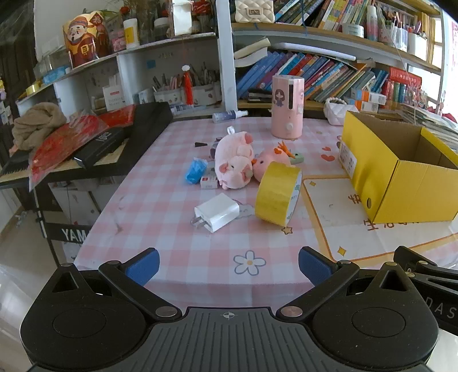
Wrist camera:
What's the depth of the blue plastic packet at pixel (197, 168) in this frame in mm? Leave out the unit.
384
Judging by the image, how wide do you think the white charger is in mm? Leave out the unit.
44
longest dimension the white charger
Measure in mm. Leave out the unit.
67
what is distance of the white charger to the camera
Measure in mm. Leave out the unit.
295
